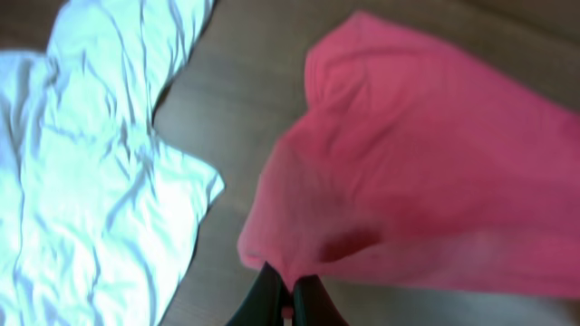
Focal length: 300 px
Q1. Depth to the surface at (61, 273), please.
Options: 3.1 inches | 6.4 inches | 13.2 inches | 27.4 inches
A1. 13.2 inches

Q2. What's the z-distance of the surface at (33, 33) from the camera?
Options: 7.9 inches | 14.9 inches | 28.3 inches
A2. 14.9 inches

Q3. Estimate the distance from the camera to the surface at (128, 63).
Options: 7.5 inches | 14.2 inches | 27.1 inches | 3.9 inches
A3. 14.2 inches

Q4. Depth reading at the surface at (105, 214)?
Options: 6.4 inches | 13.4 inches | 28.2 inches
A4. 13.4 inches

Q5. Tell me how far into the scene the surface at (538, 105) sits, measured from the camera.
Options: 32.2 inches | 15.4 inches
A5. 15.4 inches

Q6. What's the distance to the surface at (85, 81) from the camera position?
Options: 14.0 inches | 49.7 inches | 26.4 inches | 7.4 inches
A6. 14.0 inches

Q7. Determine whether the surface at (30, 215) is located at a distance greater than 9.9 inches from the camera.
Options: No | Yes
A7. Yes

